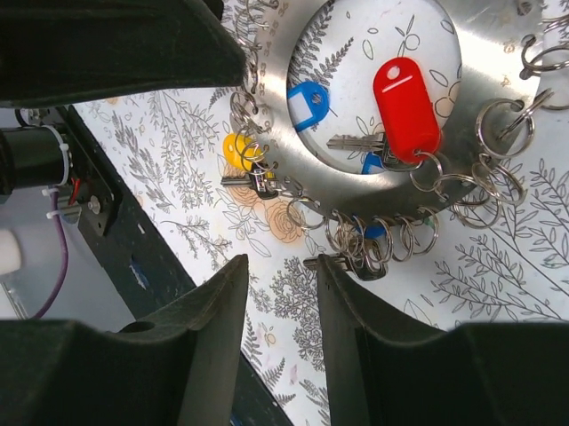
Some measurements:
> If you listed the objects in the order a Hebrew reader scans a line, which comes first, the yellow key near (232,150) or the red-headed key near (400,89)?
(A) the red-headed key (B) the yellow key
A
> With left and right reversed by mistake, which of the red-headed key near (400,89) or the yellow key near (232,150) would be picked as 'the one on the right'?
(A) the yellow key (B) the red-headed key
A
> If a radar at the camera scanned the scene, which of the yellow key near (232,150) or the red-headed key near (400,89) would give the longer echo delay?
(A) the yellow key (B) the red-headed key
A
